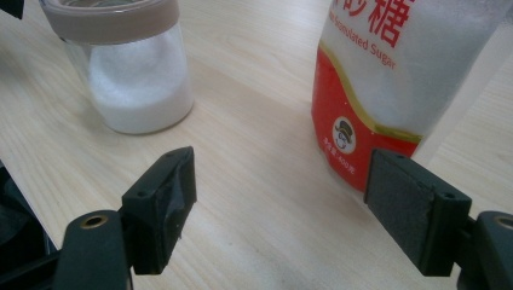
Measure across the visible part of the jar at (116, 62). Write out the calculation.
Physical size ≈ 7.3 cm
Endpoints: (77, 69), (184, 51)
Size in the image = √((184 − 77)² + (69 − 51)²) = 109 px
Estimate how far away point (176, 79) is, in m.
0.198
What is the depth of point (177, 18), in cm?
17.7
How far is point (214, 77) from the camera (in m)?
0.269
